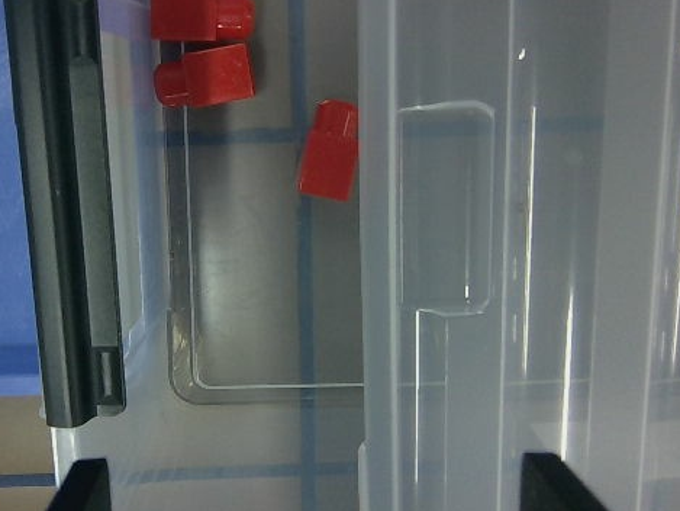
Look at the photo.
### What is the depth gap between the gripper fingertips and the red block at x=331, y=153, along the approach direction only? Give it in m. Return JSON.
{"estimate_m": 0.238}

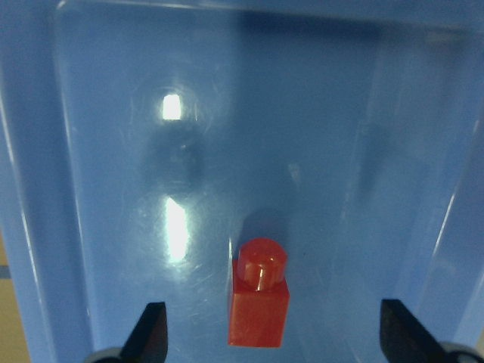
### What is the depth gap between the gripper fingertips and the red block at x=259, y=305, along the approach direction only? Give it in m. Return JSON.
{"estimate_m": 0.027}

